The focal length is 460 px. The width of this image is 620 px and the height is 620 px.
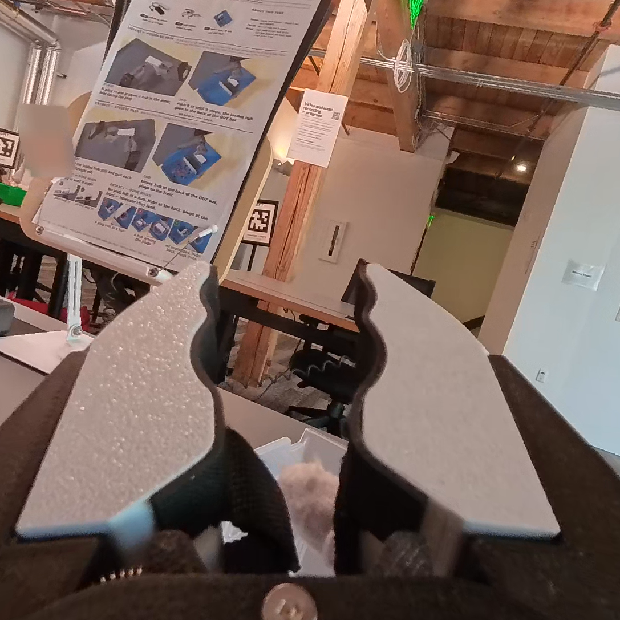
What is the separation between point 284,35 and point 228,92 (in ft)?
0.351

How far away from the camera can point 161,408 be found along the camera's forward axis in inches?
3.11

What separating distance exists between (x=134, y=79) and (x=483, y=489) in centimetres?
72.1

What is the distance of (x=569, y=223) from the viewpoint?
4279mm

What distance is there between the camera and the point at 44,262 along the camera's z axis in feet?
12.311

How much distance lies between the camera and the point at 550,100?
4.903 m

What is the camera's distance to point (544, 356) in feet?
14.451

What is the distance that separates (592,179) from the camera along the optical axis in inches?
165.47

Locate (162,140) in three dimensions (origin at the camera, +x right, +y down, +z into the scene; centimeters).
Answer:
(-20.1, -22.9, 59.8)

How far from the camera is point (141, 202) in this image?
584 mm

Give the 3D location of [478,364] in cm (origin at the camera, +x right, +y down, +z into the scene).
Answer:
(3.3, 1.0, 9.3)

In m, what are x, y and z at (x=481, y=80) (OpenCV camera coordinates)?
(1.510, -2.073, 4.139)

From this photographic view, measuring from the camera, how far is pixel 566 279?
14.174 feet

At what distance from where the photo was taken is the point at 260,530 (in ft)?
0.292
